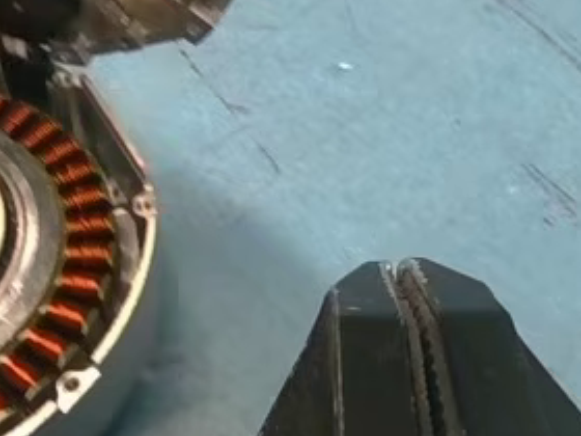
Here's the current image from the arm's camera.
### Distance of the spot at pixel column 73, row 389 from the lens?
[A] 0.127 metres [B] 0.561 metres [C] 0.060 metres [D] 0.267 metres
A

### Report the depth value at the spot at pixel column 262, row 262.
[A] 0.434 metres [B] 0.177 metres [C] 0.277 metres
B

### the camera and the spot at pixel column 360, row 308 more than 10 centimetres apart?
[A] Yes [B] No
B

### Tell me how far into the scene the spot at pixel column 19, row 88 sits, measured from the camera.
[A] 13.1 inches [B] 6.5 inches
B

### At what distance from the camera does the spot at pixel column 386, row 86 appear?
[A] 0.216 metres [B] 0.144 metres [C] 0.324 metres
A

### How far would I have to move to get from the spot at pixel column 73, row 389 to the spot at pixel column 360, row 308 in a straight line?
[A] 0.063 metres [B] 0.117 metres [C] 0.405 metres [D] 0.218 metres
A

